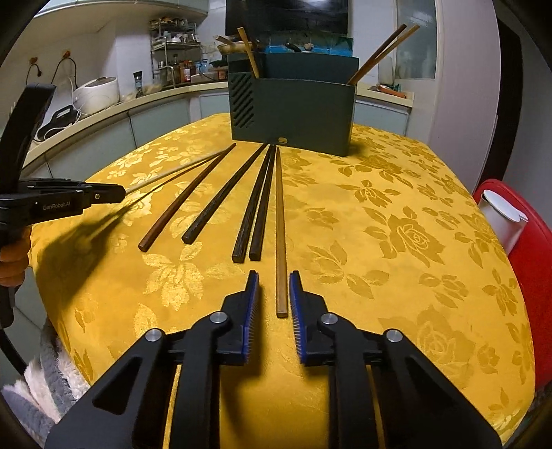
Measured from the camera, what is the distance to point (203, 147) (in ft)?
1.103

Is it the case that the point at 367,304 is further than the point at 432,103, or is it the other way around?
the point at 432,103

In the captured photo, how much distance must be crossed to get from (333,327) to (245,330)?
33mm

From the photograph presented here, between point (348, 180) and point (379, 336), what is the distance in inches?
8.12

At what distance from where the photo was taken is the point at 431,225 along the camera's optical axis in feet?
0.585

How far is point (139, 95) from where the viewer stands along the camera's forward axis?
916 millimetres

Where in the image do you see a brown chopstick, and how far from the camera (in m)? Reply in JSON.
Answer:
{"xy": [279, 220], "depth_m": 0.180}

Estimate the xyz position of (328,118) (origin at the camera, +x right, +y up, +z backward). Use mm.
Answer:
(79, 158, -275)

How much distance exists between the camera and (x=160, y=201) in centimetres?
20.6

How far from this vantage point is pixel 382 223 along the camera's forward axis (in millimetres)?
178

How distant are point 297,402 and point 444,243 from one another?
0.186 metres

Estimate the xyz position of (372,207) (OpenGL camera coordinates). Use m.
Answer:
(0.100, 0.020, -0.199)

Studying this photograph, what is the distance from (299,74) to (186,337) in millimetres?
368

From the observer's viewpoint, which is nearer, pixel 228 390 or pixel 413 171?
pixel 228 390

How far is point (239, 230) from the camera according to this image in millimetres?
164

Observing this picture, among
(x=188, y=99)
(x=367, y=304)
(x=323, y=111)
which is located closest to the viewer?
(x=367, y=304)

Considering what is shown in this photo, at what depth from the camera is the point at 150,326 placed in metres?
0.101

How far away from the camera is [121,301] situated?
0.366ft
